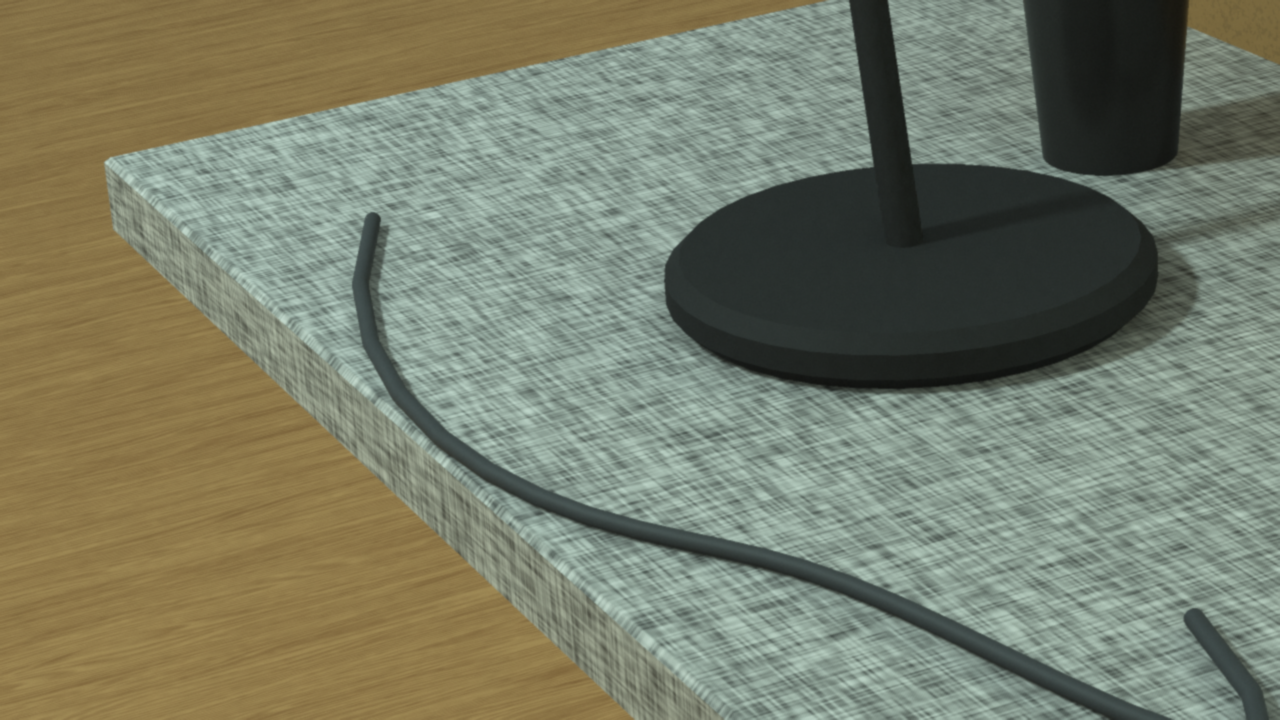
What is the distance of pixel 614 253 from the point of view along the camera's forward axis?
1231 millimetres

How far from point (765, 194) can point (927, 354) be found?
13.6cm

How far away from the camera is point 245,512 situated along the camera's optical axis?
109.40 inches

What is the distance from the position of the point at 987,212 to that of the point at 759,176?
0.396 ft

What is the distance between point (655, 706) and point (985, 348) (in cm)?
18.4

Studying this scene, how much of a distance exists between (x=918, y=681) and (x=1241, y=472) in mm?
147

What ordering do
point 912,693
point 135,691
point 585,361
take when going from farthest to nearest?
point 135,691, point 585,361, point 912,693

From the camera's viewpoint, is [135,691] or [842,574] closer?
[842,574]

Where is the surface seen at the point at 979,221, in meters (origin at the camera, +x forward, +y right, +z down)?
(1.184, 0.107, -0.044)

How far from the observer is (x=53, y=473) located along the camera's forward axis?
2.870 meters

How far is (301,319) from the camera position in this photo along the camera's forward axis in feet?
3.930

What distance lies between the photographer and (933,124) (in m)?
1.324

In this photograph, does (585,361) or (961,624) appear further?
(585,361)

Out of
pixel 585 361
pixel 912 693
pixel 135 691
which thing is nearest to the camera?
pixel 912 693

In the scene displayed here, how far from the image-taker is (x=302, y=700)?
2497 millimetres

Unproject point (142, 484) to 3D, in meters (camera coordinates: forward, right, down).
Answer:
(2.839, -0.376, 0.094)

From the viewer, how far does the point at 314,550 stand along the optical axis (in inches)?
106.69

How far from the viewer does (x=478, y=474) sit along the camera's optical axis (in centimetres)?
107.3

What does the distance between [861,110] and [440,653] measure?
1255 mm

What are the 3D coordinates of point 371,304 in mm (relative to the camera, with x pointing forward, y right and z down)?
(1194, -85, -18)

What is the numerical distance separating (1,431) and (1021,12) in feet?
5.454

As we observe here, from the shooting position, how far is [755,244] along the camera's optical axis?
1180 mm

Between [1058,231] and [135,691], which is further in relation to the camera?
[135,691]
